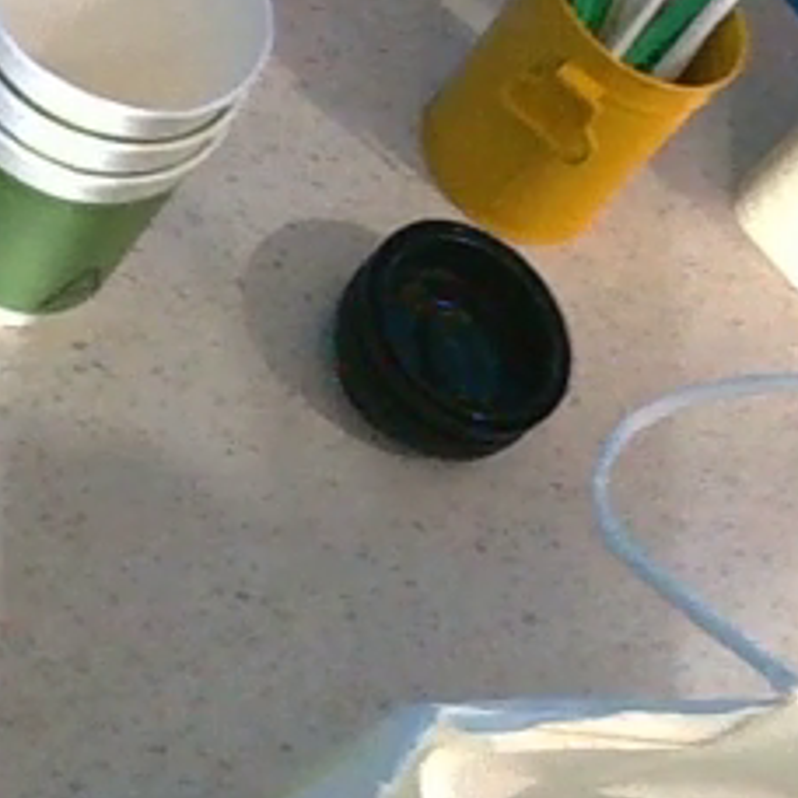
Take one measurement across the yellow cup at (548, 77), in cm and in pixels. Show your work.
Physical size ≈ 8.4 cm
Edge pixels: (486, 32), (654, 153)
Size in pixels = √((654 - 486)² + (153 - 32)²) = 207 px
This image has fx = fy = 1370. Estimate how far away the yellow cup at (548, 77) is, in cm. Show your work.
Distance from the camera = focal length · physical size / size in pixels = 1370 · 8.4 / 207 = 55.6 cm
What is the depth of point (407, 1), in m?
0.658
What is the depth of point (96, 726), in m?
0.419
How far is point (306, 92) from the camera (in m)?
0.599
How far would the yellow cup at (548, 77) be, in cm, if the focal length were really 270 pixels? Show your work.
Distance from the camera = focal length · physical size / size in pixels = 270 · 8.4 / 207 = 11.0 cm
